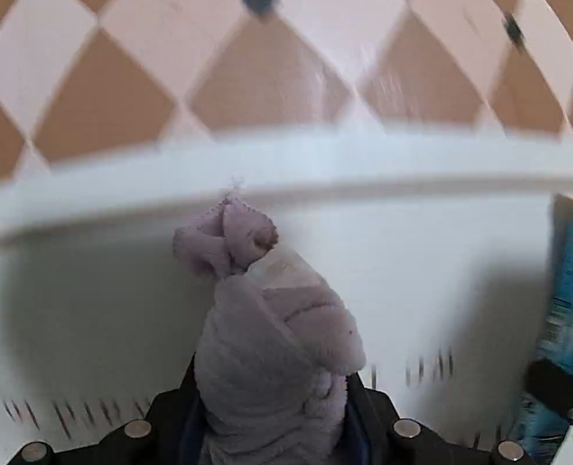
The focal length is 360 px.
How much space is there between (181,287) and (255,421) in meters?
0.043

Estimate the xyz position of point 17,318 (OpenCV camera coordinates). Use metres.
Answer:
(-0.090, 0.027, 0.092)

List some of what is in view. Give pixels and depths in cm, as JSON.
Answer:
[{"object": "white tray", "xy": [90, 291], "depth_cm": 9.5}, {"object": "crumpled lilac cloth", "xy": [274, 367], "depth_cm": 7.8}, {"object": "counter", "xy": [266, 64], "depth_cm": 9.8}]

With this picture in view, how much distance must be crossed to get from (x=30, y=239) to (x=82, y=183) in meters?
0.026

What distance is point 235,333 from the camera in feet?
0.269

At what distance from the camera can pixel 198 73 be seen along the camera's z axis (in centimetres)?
9.5

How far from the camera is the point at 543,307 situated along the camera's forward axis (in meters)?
0.121

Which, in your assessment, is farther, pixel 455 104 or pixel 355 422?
pixel 455 104

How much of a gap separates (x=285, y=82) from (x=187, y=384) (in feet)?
0.298

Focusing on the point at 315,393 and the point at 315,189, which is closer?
the point at 315,393

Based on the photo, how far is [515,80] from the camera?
0.362 feet

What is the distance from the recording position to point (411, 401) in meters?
0.114

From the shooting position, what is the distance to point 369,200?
0.105m

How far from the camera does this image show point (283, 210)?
102 mm

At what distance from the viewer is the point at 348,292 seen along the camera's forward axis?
4.20 inches

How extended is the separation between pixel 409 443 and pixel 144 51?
5.03 inches

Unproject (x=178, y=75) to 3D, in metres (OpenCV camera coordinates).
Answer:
(-0.031, -0.047, 0.094)
